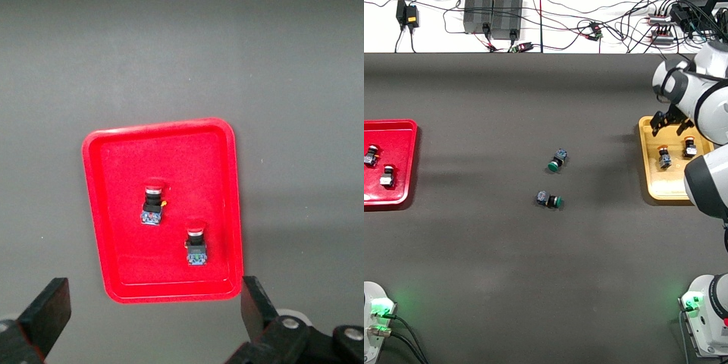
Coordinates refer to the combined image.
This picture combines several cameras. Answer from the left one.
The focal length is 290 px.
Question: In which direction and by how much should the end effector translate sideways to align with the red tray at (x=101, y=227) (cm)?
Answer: Around 12.8 centimeters left.

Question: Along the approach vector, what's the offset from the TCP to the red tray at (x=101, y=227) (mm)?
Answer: 379 millimeters more.

